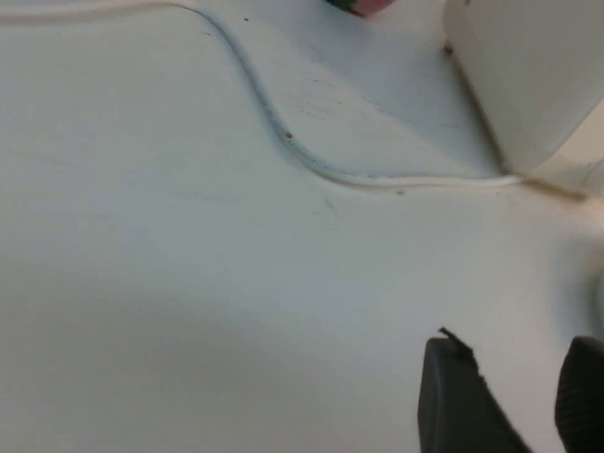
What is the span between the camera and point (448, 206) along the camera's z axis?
1.248ft

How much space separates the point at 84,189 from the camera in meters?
0.231

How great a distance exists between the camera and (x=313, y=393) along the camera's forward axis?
22.9 cm

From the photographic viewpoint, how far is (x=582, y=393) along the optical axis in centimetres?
10.9

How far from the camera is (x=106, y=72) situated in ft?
0.938

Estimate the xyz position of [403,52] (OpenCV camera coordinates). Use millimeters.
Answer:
(88, -152, 503)

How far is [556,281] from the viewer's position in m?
0.393

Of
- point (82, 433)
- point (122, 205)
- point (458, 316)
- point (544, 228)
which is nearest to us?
point (82, 433)

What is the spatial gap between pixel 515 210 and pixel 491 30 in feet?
0.445

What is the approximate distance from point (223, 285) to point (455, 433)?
0.168 meters

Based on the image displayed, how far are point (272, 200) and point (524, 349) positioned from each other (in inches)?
6.56

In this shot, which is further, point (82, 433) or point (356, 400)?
point (356, 400)

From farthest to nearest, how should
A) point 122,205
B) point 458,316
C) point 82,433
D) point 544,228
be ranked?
point 544,228 > point 458,316 > point 122,205 > point 82,433

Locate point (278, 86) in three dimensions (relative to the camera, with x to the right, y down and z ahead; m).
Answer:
(-0.015, -0.089, 0.363)

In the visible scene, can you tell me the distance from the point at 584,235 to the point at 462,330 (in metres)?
0.210

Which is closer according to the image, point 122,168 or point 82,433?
point 82,433

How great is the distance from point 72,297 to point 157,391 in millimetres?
44

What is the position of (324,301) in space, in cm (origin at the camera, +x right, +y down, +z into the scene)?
(1.0, 3.5, 26.5)

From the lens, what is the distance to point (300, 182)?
0.312m

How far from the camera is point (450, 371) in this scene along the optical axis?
9.7 centimetres

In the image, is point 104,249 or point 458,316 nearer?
point 104,249

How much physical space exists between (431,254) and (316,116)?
0.369ft

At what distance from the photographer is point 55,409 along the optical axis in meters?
0.172
